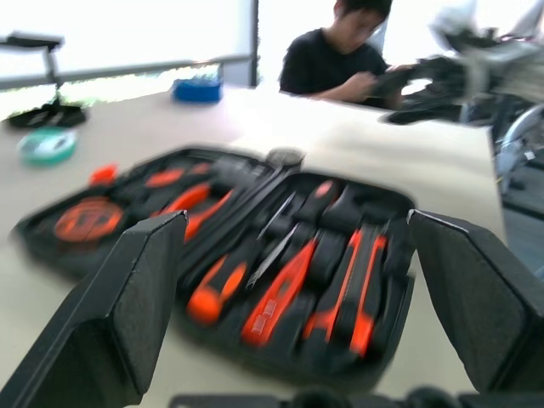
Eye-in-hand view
camera to point (539, 84) distance pls

36.7 cm.

Judging by depth only, is point (131, 294) nearer to the viewer than point (184, 308)?

Yes.

I'd like to know how much farther point (459, 91) is than point (484, 303) from where the camera is.

31.6 cm.

Please report the distance between the lens and point (511, 294).

6.2 cm.

What depth would a depth sensor at the camera report for point (104, 263)?

6.8 cm.

How far from point (511, 294) is point (459, 91)?

39.5 cm.

